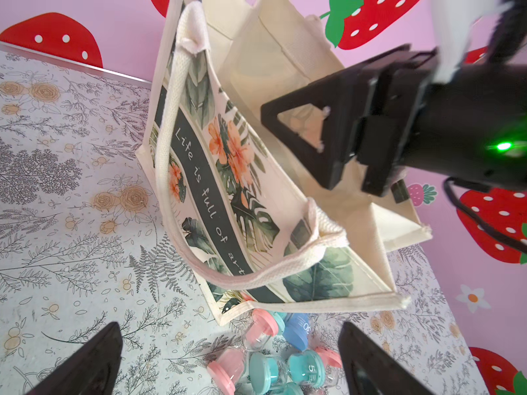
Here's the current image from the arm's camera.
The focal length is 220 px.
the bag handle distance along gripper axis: 13.8 centimeters
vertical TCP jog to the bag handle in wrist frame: up by 11.4 centimeters
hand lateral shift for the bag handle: left by 3.1 centimeters
